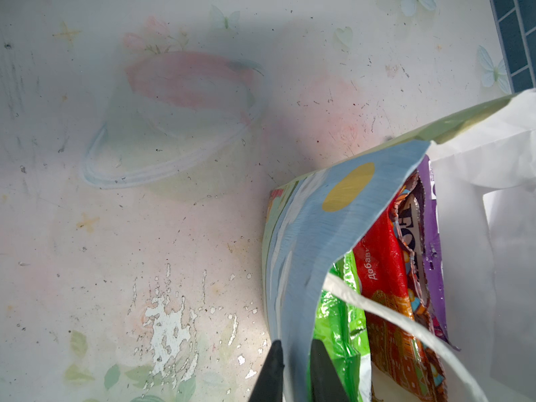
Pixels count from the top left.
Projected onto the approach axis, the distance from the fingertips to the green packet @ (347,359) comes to 1in.
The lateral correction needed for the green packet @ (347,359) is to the right.
